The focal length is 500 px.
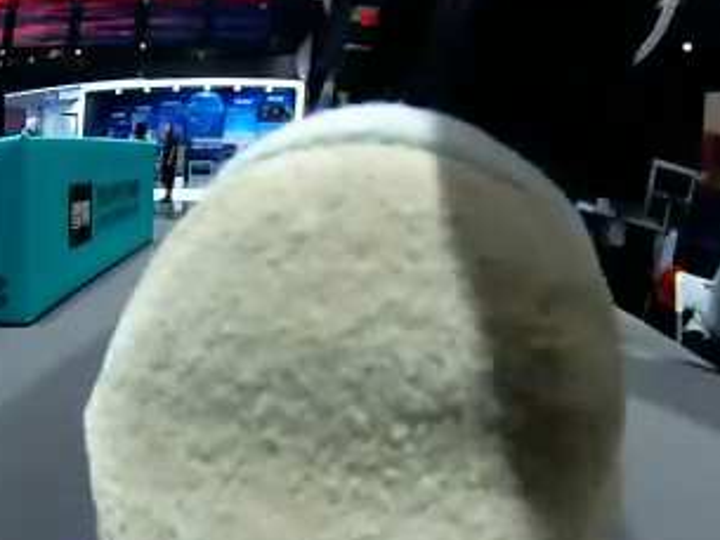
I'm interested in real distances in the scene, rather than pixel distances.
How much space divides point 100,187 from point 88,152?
49mm

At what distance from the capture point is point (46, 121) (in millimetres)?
4884

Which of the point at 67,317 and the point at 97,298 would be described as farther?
the point at 97,298

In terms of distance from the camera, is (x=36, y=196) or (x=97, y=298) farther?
(x=97, y=298)

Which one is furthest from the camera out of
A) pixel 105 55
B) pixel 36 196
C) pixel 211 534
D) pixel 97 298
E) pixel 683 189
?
pixel 105 55

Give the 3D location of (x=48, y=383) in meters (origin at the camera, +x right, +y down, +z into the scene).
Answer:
(-0.172, 0.054, 0.233)

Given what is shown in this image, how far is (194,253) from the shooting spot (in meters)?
0.05

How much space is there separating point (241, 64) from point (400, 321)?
5.81m

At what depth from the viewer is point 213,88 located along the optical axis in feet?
17.57

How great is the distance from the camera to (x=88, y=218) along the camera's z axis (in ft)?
1.37

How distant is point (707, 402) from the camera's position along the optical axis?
12.18 inches

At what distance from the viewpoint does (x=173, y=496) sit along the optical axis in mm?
48

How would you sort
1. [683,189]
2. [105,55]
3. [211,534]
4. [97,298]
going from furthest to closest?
[105,55], [683,189], [97,298], [211,534]

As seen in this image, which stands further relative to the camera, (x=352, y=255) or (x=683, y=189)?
(x=683, y=189)

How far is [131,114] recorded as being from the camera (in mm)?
5198

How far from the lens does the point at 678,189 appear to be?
198.1 cm

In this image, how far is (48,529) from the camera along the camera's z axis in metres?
0.13

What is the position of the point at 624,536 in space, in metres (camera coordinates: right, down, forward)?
(0.108, 0.099, 0.158)

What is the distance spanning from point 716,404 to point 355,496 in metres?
0.39

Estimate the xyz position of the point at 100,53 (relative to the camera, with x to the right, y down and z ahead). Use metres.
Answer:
(-2.800, -2.610, 4.712)

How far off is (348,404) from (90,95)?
6205 millimetres

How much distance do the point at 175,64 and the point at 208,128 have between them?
872 millimetres

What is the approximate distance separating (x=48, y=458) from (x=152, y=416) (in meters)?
0.17
